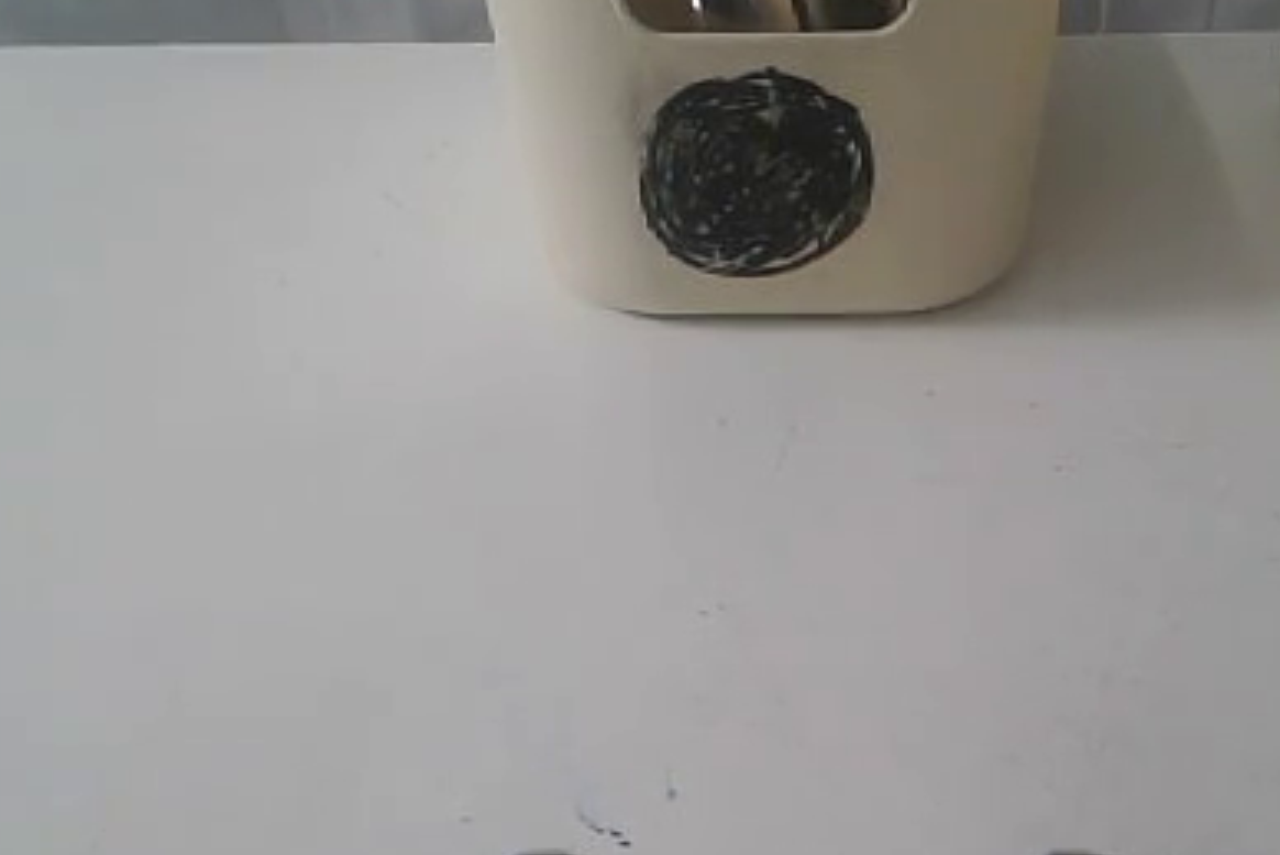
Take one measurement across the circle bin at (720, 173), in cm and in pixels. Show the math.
True size ≈ 15.6 cm
Edges: (503, 66), (1050, 66)
Size in the image = 1050 − 503 = 547 px
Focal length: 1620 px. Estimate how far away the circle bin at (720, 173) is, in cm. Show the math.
Distance = focal length × true size ÷ size in the image = 1620 × 15.6 ÷ 547 = 46.2 cm
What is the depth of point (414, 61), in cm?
67.9
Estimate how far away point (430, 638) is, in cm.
38.3
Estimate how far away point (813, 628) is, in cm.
38.4
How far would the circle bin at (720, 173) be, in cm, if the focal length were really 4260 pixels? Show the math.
Distance = focal length × true size ÷ size in the image = 4260 × 15.6 ÷ 547 = 121.5 cm
